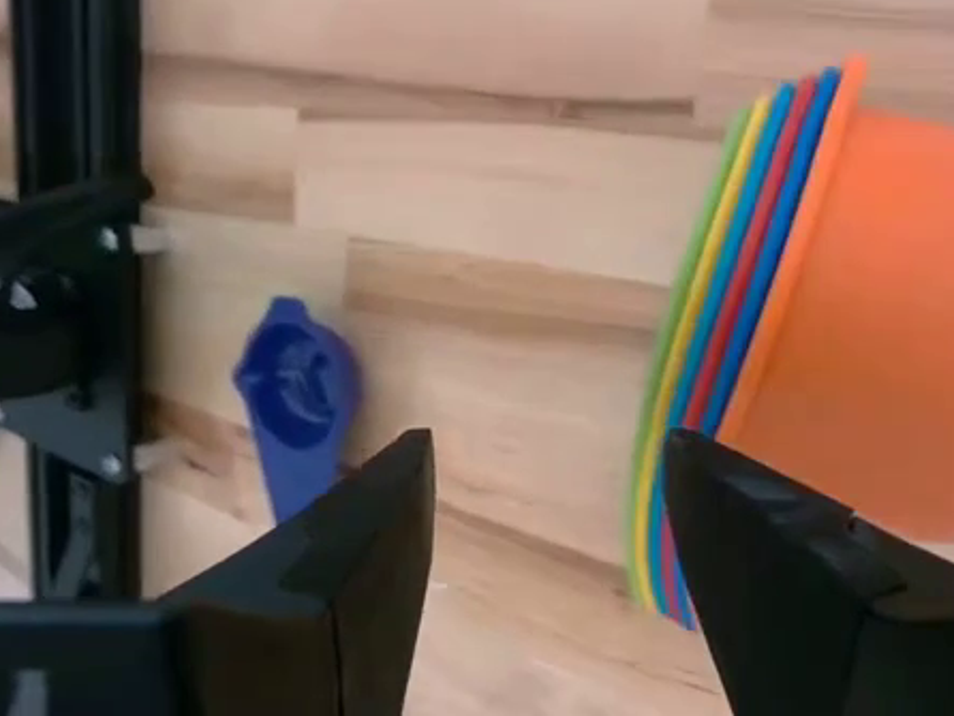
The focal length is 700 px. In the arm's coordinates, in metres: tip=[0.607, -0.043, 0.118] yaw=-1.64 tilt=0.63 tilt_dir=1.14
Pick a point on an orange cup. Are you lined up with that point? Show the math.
Orange cup: at (937, 353)
Going straight down, the gripper lands at: (649, 403)
Error right in the picture ≈ 0.048 m
Error up in the picture ≈ 0.014 m
Picture right, in the arm's axes = (cos(yaw), sin(yaw)) = (cos(-1.64), sin(-1.64)) = (-0.069, -0.998)
Picture up, in the arm's axes = (-sin(yaw), cos(yaw)) = (0.998, -0.069)
Move = error right * picture right + error up * picture up = 0.048 * (-0.069, -0.998) + 0.014 * (0.998, -0.069) = (0.011, -0.049) m
Target = tip + move = (0.607, -0.043) + (0.011, -0.049) = (0.618, -0.092) m
Length of the move = sqrt(0.011^2 + (-0.049)^2) = 0.050 m
Lined up (within 0.02 m)? 0.050 >= 0.02, so no
